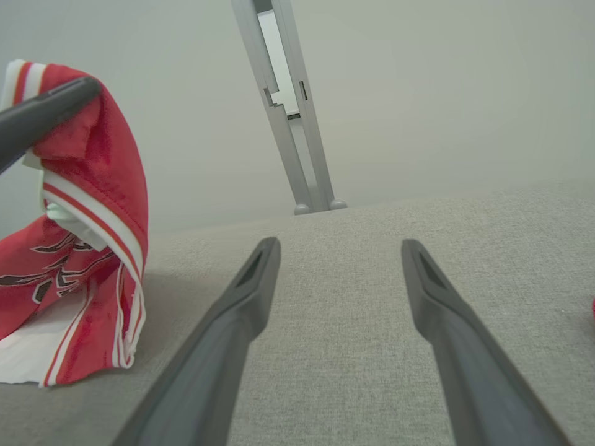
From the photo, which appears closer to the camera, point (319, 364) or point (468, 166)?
point (319, 364)

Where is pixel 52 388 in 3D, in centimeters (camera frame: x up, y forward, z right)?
(-13.5, 26.0, -19.9)

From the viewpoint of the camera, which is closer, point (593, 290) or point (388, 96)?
point (593, 290)

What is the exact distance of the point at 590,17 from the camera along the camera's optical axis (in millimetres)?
440

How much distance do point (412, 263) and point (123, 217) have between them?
18.4 cm

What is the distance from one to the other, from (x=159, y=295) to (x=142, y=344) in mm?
66

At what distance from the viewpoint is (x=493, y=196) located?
1.100 feet

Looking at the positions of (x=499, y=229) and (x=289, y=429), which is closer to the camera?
(x=289, y=429)

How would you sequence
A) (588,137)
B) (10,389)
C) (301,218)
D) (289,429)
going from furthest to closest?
(588,137) > (301,218) > (10,389) > (289,429)

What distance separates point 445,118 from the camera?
1.871 feet

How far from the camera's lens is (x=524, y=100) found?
0.524 m

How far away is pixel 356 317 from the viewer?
0.232m

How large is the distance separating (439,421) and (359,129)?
54.9 cm

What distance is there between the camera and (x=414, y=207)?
0.356 meters

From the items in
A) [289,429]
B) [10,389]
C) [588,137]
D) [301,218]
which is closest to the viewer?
[289,429]

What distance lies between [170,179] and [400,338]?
2.279ft

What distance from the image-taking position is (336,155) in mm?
656

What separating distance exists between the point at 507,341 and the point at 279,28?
583 millimetres

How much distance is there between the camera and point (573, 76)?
489mm

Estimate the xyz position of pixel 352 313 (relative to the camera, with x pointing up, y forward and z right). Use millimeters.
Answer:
(-71, 237, 43)

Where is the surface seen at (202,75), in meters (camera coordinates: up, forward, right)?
(0.288, 0.613, -0.184)

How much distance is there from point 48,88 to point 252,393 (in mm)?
213

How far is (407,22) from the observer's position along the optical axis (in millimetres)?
502
